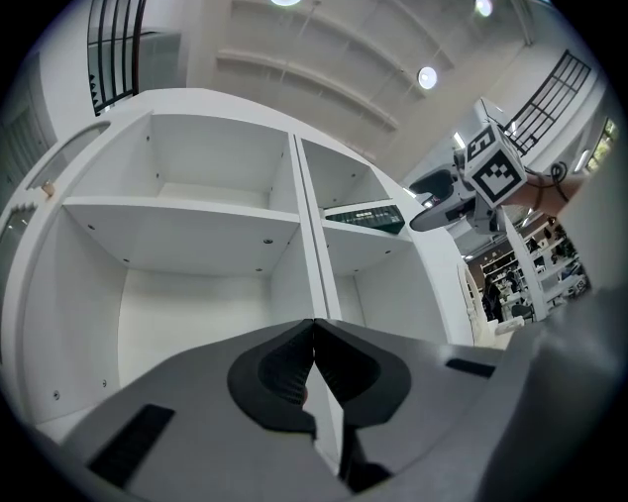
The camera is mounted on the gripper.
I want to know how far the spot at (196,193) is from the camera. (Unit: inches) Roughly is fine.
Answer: 16 inches.
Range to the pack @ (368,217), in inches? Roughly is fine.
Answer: 11 inches.
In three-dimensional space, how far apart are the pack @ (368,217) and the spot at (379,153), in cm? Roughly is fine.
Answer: 612 centimetres.
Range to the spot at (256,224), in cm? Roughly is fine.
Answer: 19 centimetres.
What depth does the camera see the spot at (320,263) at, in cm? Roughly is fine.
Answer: 18 centimetres.
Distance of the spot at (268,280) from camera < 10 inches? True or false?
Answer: False.
